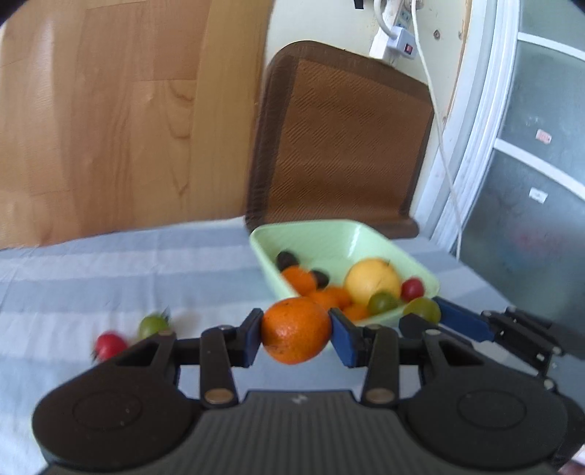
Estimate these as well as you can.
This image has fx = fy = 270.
the orange mandarin seen at (x=295, y=331) depth value: 13 cm
the light green basket seen at (x=329, y=238) z-depth: 37 cm
how much farther the point at (x=363, y=209) is than the tablecloth seen at (x=110, y=278): 27 cm
depth to the green fruit seen at (x=422, y=310): 17 cm
distance camera to the red tomato seen at (x=109, y=345): 17 cm
